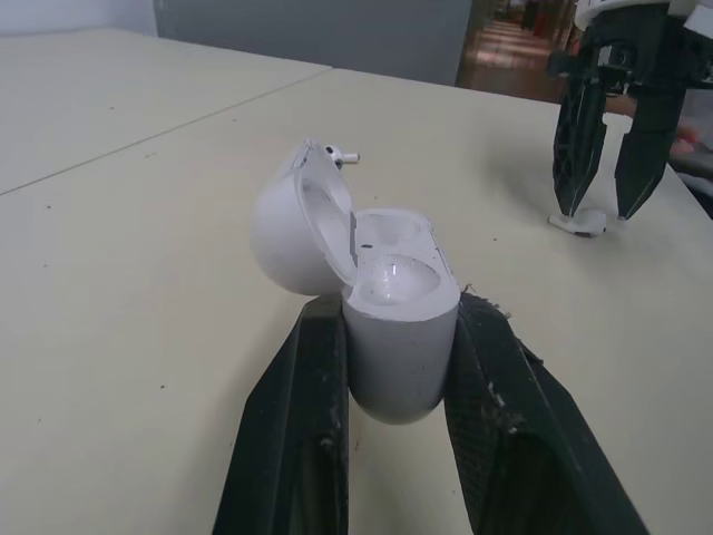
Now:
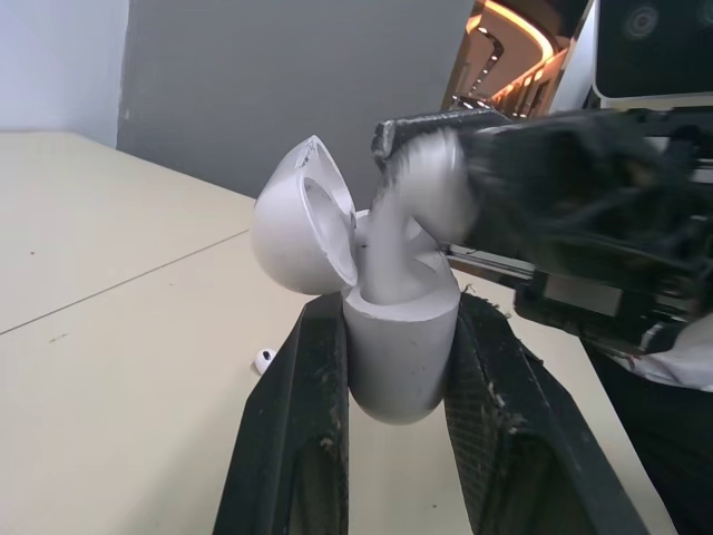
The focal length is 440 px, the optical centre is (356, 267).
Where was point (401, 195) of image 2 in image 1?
moved
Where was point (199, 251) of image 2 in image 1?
[253, 100]
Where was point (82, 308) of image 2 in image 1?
[162, 140]
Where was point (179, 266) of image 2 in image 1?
[237, 111]
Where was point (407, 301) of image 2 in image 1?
moved
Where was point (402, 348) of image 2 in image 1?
moved
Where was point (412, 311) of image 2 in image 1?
moved
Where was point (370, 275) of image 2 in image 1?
moved
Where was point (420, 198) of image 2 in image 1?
moved
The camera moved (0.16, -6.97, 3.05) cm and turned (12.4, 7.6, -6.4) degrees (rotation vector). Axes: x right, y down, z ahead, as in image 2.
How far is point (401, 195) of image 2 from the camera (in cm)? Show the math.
Match in image 1: it moved, so can't triangulate
Depth by eye ≈ 7.1 cm
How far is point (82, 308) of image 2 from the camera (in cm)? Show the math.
Match in image 1: (162, 140)
Lens distortion: small
Corrected for the turn = (162, 140) rotated by (-12.4, -7.6, 6.4) degrees = (109, 209)
Parallax in y = 209 - 308 = -99 px
Pixels from centre = 209 - 267 = -58 px
Depth = (focal length * move down - pixels from centre * move ahead) / parallax = (440 * (-6.97) - (-58) * 3.05) / (-99) = (-3066.8 - (-176.9)) / (-99) = -2889.9 / (-99) = 29.2 cm
